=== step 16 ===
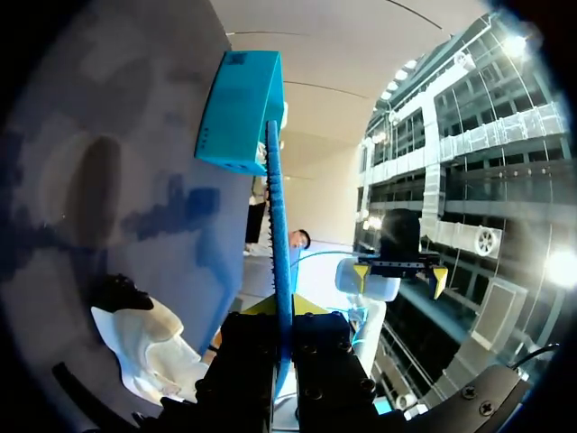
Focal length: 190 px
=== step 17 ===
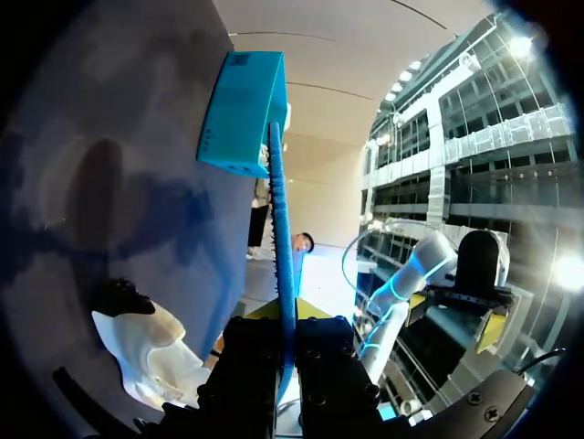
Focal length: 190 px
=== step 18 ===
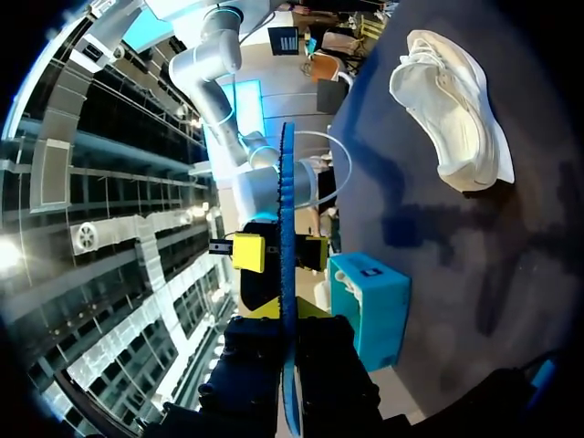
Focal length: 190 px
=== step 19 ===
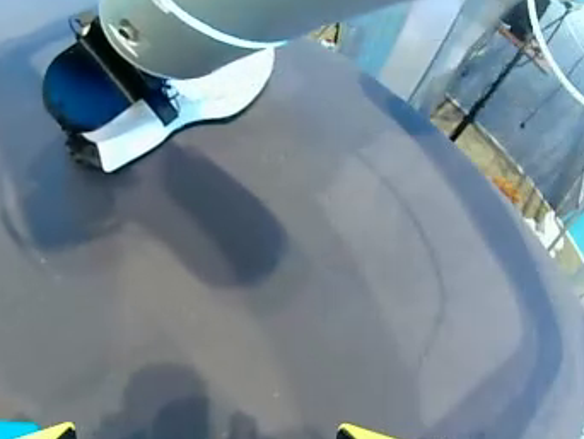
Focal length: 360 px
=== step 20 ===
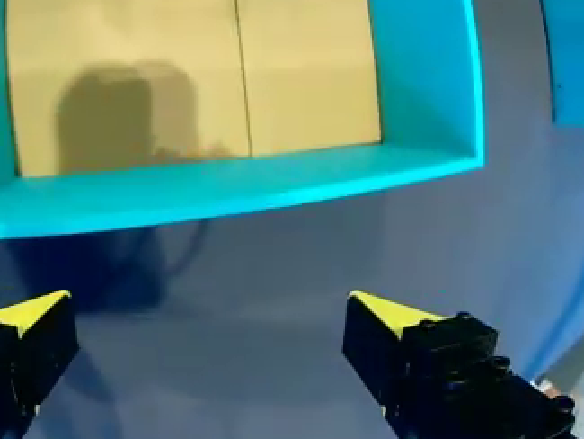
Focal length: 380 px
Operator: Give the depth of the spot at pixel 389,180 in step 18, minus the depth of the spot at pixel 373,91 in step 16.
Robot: -1.23 metres
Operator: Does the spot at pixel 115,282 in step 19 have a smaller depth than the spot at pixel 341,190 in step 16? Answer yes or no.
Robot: Yes
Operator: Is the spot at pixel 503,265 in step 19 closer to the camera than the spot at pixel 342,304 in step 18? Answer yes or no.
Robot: Yes
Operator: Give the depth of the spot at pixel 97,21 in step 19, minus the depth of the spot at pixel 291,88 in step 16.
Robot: -1.78 metres
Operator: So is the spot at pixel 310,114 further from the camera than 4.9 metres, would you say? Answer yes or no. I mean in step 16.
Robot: No
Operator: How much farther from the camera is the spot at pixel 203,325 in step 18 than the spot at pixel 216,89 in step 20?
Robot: 5.24 metres
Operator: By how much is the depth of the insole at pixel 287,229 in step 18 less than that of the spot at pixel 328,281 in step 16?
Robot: 1.94 metres
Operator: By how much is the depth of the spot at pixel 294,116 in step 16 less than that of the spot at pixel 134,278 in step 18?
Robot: 1.03 metres
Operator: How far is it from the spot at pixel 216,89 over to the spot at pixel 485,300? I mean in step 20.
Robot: About 0.53 metres
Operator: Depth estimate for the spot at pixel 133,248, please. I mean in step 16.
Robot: About 0.22 metres
